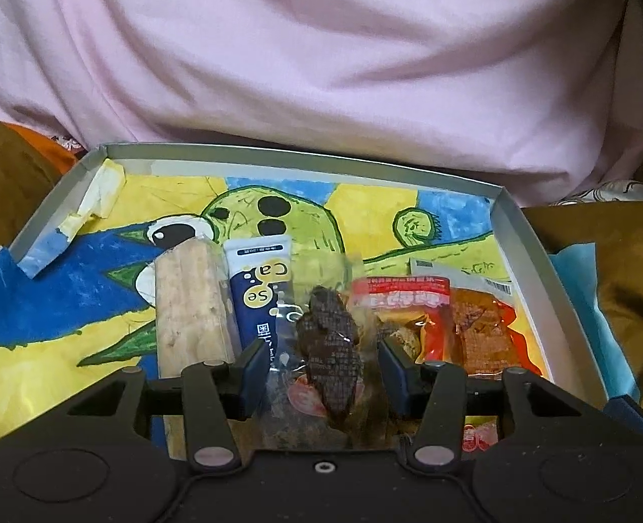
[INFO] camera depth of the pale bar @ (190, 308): 172 mm
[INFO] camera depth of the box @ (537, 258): 236 mm
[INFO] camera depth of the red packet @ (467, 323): 198 mm
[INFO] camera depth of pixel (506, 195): 282 mm
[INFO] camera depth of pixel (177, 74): 242 mm
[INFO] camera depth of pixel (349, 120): 266 mm
